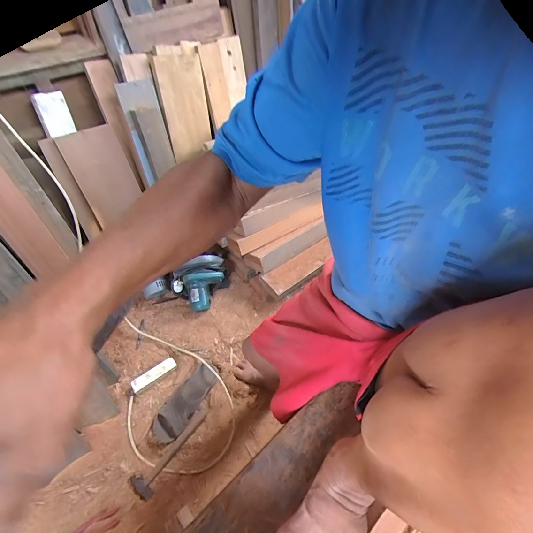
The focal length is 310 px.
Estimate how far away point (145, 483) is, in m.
0.992
